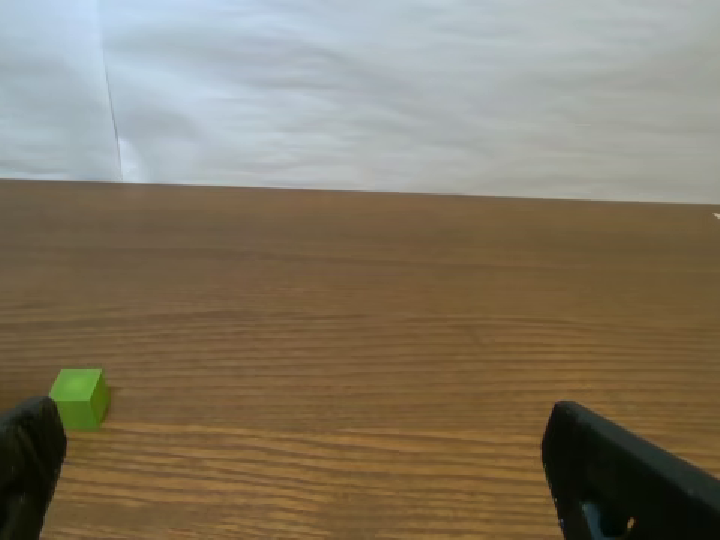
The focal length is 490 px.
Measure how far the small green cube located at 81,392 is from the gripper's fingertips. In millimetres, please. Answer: 246 millimetres
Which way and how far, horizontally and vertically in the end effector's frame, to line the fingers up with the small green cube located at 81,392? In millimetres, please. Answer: left 138 millimetres and down 132 millimetres
